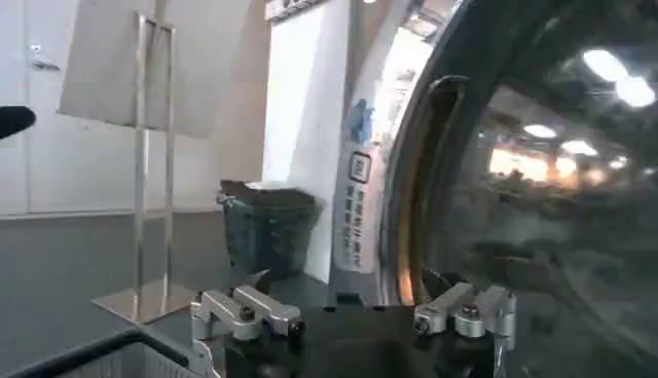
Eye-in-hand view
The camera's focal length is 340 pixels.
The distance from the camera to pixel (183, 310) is 122.1 centimeters.
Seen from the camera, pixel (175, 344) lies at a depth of 62.9 centimeters.
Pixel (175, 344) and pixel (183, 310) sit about 65.7 centimeters from each other.
